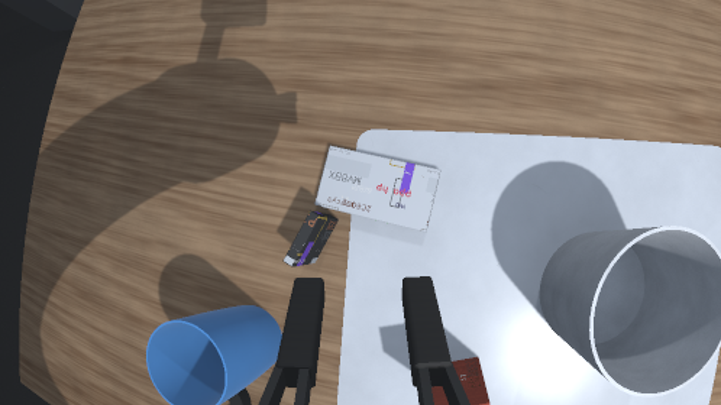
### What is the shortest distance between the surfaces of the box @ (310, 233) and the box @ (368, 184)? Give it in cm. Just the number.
0.5

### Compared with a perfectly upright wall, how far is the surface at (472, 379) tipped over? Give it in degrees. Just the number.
0

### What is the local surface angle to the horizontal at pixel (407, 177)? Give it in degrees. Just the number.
0

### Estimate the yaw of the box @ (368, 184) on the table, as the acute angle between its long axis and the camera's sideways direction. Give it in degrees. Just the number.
14

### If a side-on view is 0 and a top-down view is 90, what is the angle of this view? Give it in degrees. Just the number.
78

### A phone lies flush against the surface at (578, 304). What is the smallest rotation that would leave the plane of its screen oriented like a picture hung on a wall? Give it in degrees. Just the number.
0

